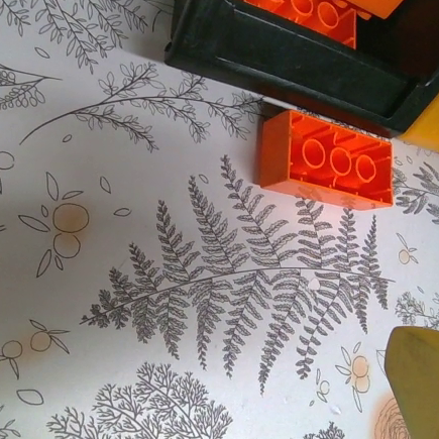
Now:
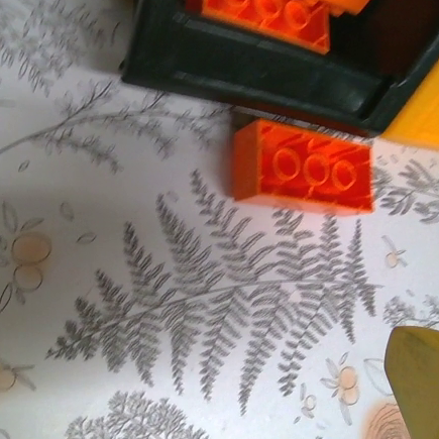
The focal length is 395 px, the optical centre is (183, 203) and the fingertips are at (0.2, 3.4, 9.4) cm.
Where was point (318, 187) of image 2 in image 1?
[341, 178]
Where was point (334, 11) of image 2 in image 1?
[363, 14]
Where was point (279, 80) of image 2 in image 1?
[311, 73]
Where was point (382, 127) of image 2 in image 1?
[404, 127]
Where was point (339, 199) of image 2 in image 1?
[360, 191]
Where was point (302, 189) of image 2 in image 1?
[326, 179]
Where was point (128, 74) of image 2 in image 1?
[173, 55]
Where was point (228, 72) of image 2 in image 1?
[265, 61]
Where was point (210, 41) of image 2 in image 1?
[252, 31]
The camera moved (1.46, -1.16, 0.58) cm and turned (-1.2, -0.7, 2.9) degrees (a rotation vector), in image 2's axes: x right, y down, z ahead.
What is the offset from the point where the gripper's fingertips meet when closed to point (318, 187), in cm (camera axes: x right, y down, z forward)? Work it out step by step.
Match in image 1: (341, 178)
Lens distortion: small
Without the rotation = (341, 178) rotated by (1.2, 0.7, -2.9) degrees = (345, 161)
Shift in x = 345 − 318 = 27 px
Pixels from centre = 345 − 183 = 162 px
Depth = (focal length × move right − pixels from centre × move ahead) ÷ shift = (395 × 1.46 − 162 × 0.58) ÷ 27 = (576.7 − 93.96) ÷ 27 = 482.74 ÷ 27 = 17.9 cm
Right of the camera = (x − centre x) × depth ÷ focal length = (318 − 183) × 17.9 ÷ 395 = 6.1 cm
Down from the camera = (y − centre y) × depth ÷ focal length = (187 − 203) × 17.9 ÷ 395 = -0.7 cm
From the fingertips = (right, down, depth) − fingertips = (6.1, -0.7, 17.9) − (0.2, 3.4, 9.4) = (5.9, -4.1, 8.5) cm
Would closing now pinch that exact spot? no
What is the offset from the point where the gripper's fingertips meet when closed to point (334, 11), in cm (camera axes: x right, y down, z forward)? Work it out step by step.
Match in image 1: (363, 14)
Lens distortion: small
Without the rotation = (363, 14) rotated by (1.2, 0.7, -2.9) degrees = (361, -7)
Shift in x = 361 − 334 = 27 px
Pixels from centre = 361 − 183 = 178 px
Depth = (focal length × move right − pixels from centre × move ahead) ÷ shift = (395 × 1.46 − 178 × 0.58) ÷ 27 = (576.7 − 103.24) ÷ 27 = 473.46 ÷ 27 = 17.5 cm
Right of the camera ≈ 6.8 cm
Down from the camera ≈ -8.7 cm
From the fingertips = (right, down, depth) − fingertips = (6.8, -8.7, 17.5) − (0.2, 3.4, 9.4) = (6.6, -12.1, 8.1) cm
Would closing now pinch that exact spot? no
